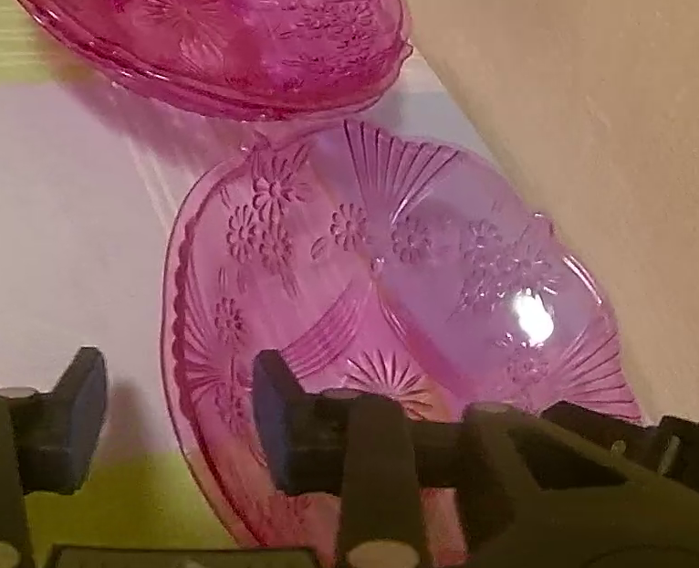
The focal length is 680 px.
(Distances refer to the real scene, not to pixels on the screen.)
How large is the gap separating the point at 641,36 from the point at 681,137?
0.164 feet

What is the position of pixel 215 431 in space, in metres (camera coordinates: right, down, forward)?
(-0.031, 0.036, 0.162)

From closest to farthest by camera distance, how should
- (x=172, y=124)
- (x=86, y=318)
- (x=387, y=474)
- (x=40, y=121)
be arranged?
(x=387, y=474) → (x=86, y=318) → (x=40, y=121) → (x=172, y=124)

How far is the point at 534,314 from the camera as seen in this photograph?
26.5cm

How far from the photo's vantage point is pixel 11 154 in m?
0.210

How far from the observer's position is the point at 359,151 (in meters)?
0.248

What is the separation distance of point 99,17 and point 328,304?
15.0 centimetres

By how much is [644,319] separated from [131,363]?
0.242 metres

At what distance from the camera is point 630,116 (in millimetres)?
301

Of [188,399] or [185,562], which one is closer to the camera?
[185,562]

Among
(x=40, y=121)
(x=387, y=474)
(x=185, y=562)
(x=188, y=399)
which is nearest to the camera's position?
(x=185, y=562)

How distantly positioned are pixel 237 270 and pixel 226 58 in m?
0.118

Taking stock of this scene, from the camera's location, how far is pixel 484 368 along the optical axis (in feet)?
0.853

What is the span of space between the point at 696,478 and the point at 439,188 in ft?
0.496

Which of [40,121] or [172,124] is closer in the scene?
[40,121]

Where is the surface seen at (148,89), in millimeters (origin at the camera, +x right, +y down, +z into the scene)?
(-68, -67, 220)

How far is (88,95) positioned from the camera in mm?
240

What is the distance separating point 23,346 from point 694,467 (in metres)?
0.189

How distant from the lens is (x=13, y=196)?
202 millimetres

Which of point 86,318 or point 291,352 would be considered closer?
point 86,318

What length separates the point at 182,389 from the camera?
15.5 centimetres

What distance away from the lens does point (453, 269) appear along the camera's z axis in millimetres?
267

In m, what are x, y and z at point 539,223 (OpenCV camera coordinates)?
(0.077, -0.022, 0.267)
